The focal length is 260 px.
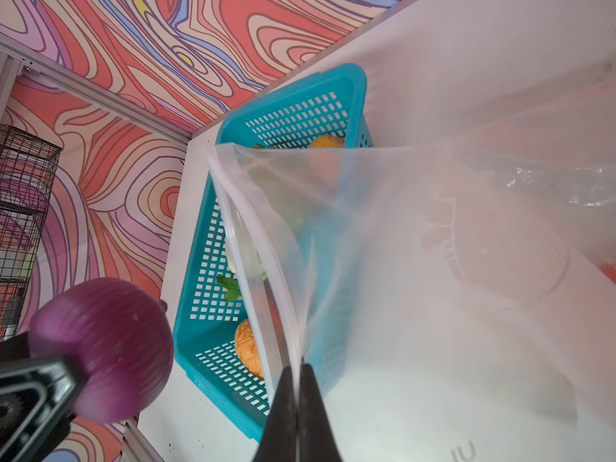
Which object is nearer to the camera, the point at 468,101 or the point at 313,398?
the point at 313,398

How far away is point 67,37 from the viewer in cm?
51.0

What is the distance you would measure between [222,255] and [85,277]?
43.9 cm

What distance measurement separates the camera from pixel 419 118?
32.3 centimetres

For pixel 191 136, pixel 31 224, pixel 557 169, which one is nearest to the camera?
pixel 557 169

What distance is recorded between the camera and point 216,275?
414 mm

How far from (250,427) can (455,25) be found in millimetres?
466

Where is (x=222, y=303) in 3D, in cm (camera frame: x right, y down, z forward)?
(-13.9, 10.8, 41.9)

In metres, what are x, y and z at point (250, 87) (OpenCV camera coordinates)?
(-0.132, -0.307, 0.593)

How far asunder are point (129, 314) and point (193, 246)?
278mm

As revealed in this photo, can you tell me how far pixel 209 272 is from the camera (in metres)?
0.409

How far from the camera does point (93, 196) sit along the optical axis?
0.626 meters

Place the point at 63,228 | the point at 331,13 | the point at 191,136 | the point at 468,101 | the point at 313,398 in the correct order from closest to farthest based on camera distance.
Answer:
1. the point at 313,398
2. the point at 468,101
3. the point at 331,13
4. the point at 63,228
5. the point at 191,136

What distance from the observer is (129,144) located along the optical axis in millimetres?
693

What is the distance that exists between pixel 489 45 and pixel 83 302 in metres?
0.409

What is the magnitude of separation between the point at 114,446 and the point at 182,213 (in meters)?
0.554

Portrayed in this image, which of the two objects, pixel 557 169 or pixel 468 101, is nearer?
pixel 557 169

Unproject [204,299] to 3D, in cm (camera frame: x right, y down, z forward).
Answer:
(-16.2, 10.0, 40.3)

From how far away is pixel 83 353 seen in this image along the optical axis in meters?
0.117

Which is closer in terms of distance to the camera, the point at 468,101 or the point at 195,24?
the point at 468,101

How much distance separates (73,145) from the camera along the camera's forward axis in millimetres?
602

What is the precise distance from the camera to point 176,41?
0.500 m

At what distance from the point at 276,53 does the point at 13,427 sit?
56.6cm
